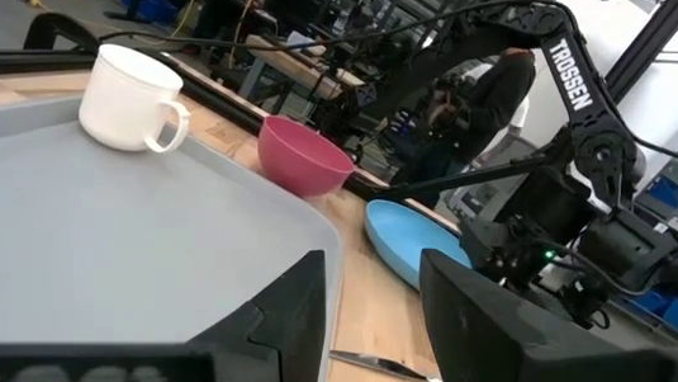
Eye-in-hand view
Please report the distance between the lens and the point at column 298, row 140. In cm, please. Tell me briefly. Looks like 67.7 cm.
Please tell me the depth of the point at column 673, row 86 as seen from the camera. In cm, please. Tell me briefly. Somewhere near 293.2 cm.
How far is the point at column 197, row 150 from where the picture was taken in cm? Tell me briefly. Roughly 52.7 cm from the viewpoint.
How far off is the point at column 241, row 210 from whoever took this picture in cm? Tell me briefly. 48.4 cm, roughly.
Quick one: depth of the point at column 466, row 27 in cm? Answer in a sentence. It's about 59.2 cm away.
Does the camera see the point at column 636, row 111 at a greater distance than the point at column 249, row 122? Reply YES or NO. YES
